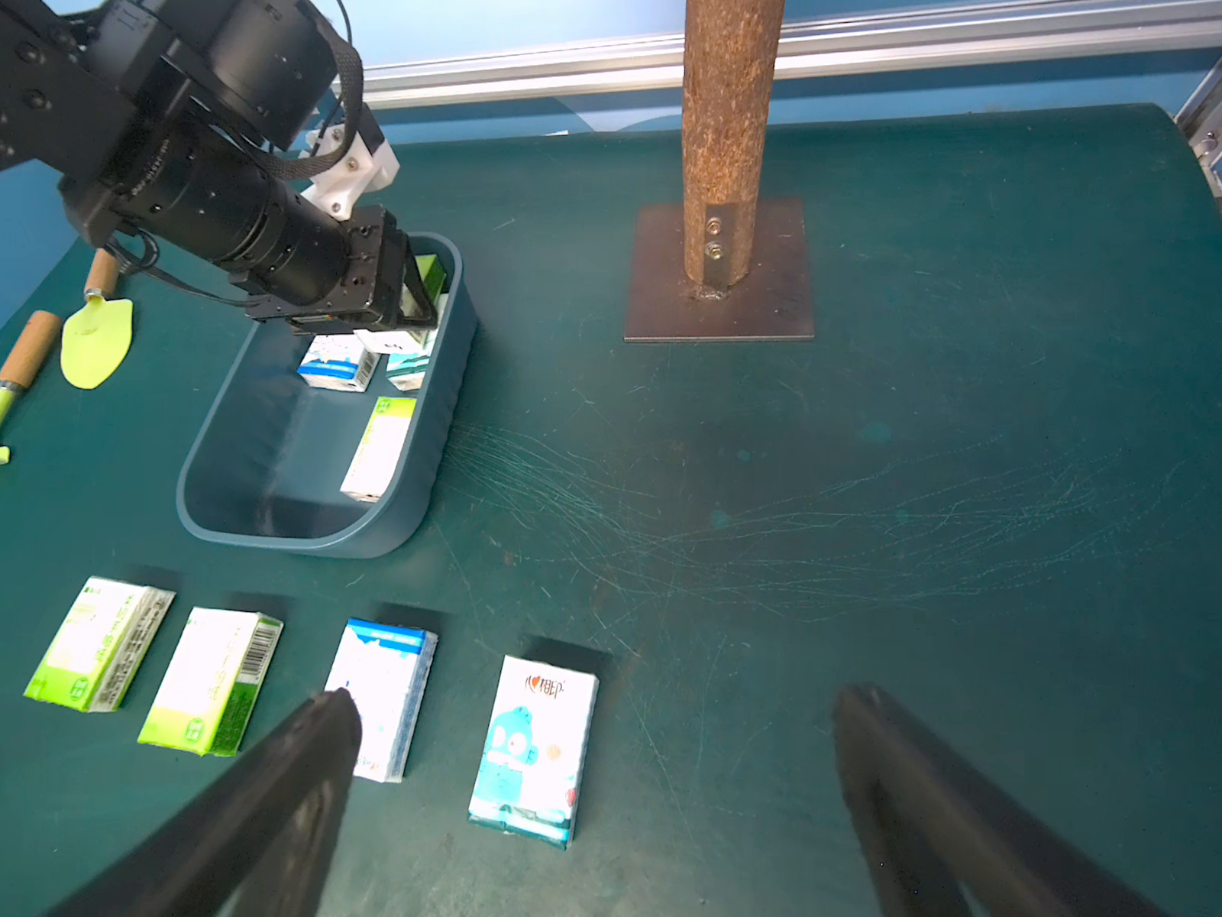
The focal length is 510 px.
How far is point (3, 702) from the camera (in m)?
0.368
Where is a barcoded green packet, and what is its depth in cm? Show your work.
Pixel: (211, 685)
Opposite edges: (168, 666), (257, 698)
Apparent size = √((257 - 168)² + (698 - 666)²) = 95 px
Real size ≈ 5.8 cm
Depth = focal length · real size / apparent size = 510 · 5.8 / 95 = 31.1 cm
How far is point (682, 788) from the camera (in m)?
0.276
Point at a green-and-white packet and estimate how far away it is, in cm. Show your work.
Pixel: (379, 450)
Opposite edges: (359, 499), (402, 397)
Apparent size = √((402 - 359)² + (499 - 397)²) = 111 px
Real size ≈ 7.8 cm
Depth = focal length · real size / apparent size = 510 · 7.8 / 111 = 35.8 cm
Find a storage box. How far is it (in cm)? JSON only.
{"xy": [321, 548], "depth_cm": 30.5}
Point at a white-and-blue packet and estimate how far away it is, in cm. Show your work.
Pixel: (383, 700)
Opposite edges: (326, 686), (419, 710)
Apparent size = √((419 - 326)² + (710 - 686)²) = 96 px
Real size ≈ 5.7 cm
Depth = focal length · real size / apparent size = 510 · 5.7 / 96 = 30.3 cm
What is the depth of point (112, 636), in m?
0.346
